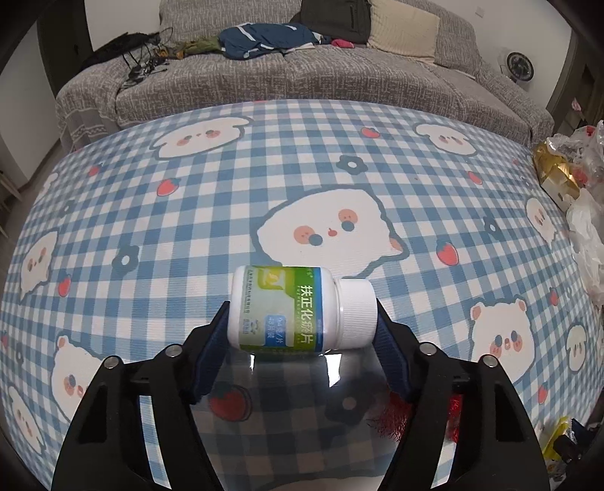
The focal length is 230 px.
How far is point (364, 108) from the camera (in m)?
0.277
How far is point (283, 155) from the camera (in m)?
0.211
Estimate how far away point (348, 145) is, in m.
0.225
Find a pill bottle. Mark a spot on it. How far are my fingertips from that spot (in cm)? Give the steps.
Where the fingertips would meet: at (299, 308), depth ≈ 13.1 cm
Pill bottle: at (294, 309), depth ≈ 9.6 cm
Forward = object depth - fingertip depth = 9.6 - 13.1 = -3.5 cm
Right of the fingertips ≈ -0.2 cm
Down from the fingertips ≈ -0.9 cm
Total distance = sqrt(forward^2 + right^2 + down^2) = sqrt((-3.5)^2 + (-0.2)^2 + (-0.9)^2) = 3.6 cm
